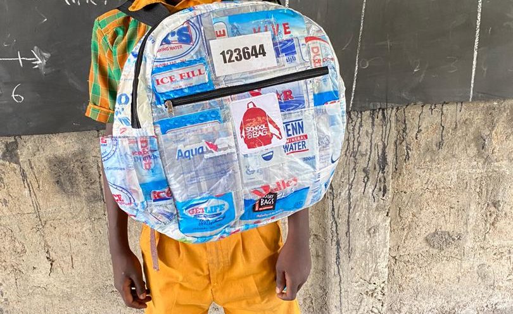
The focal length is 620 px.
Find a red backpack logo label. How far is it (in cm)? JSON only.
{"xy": [258, 123], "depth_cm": 112.2}
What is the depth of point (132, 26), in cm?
121.6
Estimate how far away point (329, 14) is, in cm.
159.2
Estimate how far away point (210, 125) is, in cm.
110.3
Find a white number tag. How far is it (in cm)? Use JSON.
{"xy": [243, 54], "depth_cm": 110.2}
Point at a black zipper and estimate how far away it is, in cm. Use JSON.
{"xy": [246, 87], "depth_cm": 110.5}
